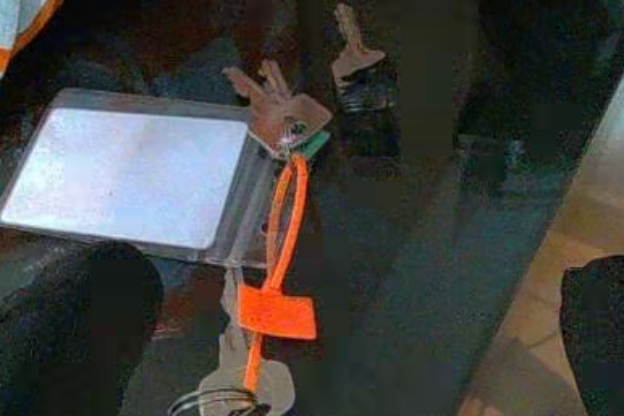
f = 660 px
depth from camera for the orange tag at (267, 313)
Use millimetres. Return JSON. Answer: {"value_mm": 194}
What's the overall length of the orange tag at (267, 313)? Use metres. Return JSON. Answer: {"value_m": 0.023}
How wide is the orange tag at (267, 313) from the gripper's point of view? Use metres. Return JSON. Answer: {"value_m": 0.013}
